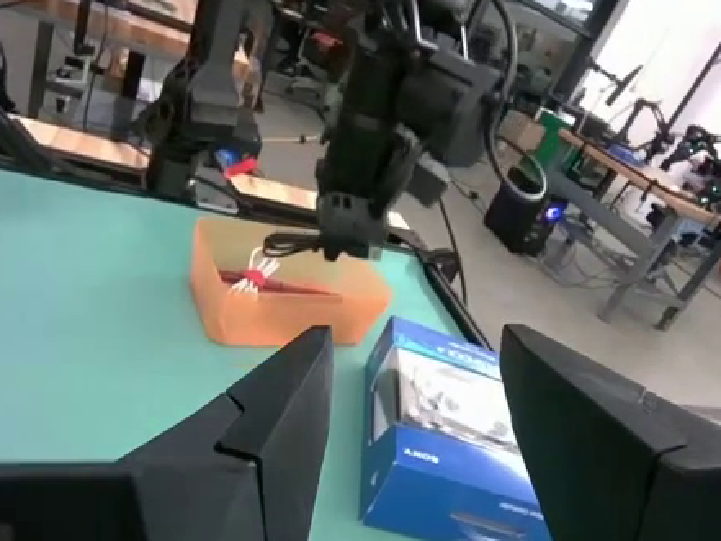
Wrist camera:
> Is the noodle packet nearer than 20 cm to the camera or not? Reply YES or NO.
I can't see the noodle packet here.
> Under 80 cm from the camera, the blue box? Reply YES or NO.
YES
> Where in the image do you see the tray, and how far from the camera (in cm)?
283,299, 47 cm
